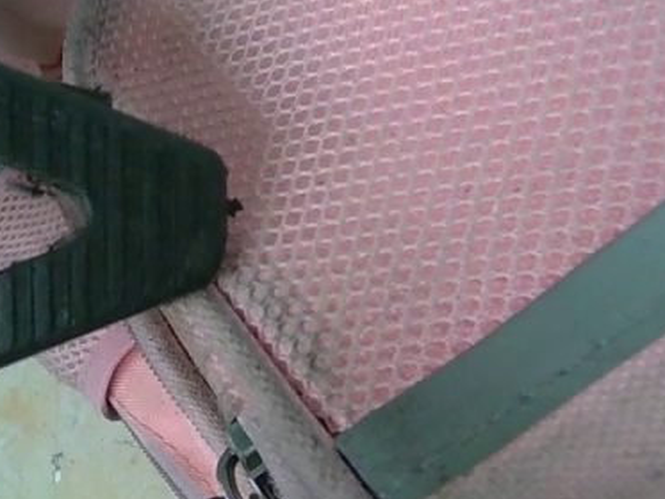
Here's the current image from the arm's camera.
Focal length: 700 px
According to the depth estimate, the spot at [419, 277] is 8.4 cm from the camera.
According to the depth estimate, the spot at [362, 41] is 9.3 cm from the camera.
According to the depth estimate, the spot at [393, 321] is 8.3 cm from the camera.
